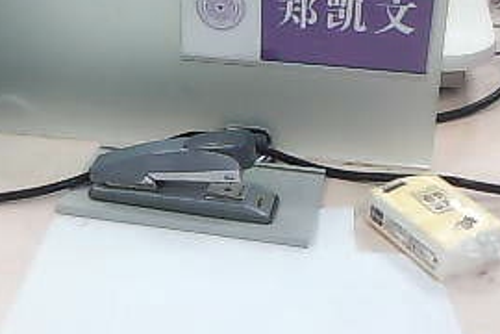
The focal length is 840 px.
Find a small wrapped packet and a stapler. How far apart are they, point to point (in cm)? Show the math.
Small wrapped packet: at (439, 227), depth ≈ 52.9 cm
Stapler: at (186, 177), depth ≈ 58.3 cm
Gap across the image ≈ 16.2 cm
Depth gap = 58.3 - 52.9 = 5.4 cm
Total distance = sqrt(gap across the image^2 + depth gap^2) = sqrt(16.2^2 + 5.4^2) = 17.1 cm
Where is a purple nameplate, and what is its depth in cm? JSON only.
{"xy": [312, 10], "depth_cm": 59.4}
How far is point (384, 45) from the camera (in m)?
0.597
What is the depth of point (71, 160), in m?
0.665
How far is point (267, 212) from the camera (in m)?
0.578
